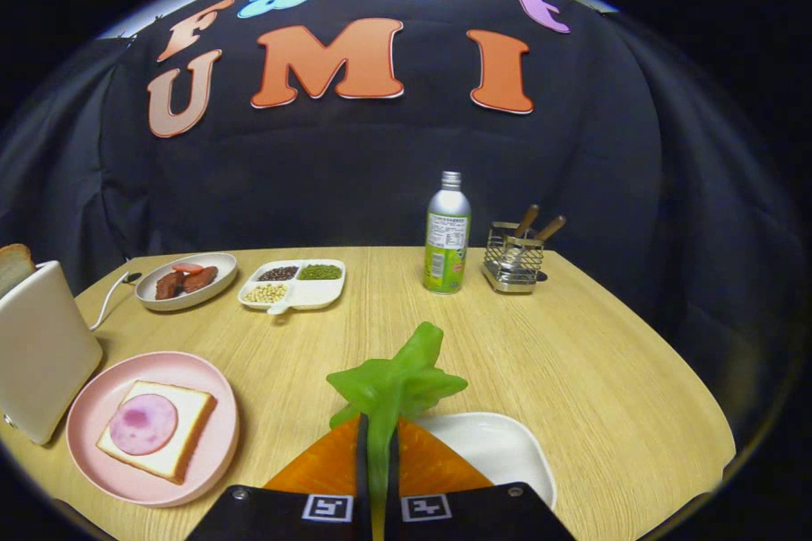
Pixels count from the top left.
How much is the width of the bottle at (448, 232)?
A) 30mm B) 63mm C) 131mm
B) 63mm
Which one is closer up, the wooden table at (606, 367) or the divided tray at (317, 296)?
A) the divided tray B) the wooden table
B) the wooden table
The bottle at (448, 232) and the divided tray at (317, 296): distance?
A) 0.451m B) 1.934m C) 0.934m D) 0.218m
D) 0.218m
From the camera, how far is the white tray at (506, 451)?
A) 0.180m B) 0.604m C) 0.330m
A) 0.180m
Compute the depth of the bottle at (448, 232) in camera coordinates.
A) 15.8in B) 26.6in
A) 15.8in
